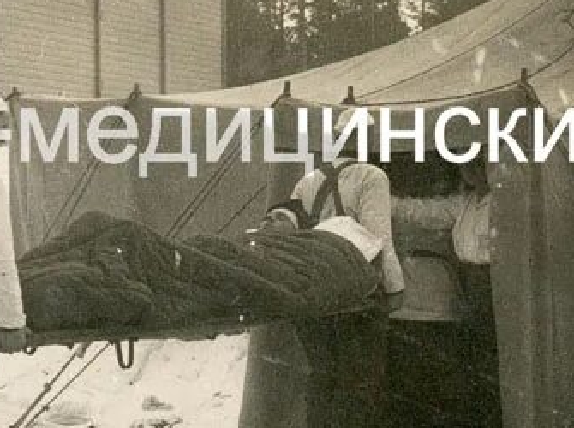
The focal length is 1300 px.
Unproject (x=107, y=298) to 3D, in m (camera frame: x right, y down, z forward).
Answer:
(-0.71, 0.34, 5.20)

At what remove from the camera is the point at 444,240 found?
7.47m

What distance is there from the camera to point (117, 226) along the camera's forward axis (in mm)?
5463

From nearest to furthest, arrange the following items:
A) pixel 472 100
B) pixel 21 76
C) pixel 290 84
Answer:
1. pixel 472 100
2. pixel 290 84
3. pixel 21 76

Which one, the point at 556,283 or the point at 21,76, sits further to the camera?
the point at 21,76

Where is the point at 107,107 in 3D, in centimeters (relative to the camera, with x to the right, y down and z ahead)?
(-124, -74, 895)

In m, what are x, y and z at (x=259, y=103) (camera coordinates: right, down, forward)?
(-0.17, -0.71, 8.26)

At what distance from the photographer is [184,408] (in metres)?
8.92

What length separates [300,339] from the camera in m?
6.78

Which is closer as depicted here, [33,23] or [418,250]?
[418,250]

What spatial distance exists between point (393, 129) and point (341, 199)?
1.82ft

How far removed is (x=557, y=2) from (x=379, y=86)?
1.50 m

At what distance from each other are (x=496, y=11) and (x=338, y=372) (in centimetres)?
363

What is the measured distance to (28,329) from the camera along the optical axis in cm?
511

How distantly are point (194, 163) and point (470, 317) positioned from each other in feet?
7.93

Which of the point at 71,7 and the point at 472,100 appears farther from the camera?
the point at 71,7

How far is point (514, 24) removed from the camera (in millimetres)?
8680

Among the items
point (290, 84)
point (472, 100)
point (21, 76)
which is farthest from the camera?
point (21, 76)

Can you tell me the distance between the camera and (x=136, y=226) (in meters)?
5.44

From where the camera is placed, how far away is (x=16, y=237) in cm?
901

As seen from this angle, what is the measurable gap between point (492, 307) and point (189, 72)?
42.8 feet

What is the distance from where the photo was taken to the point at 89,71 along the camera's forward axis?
17402 mm

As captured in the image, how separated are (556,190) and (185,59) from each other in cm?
1319
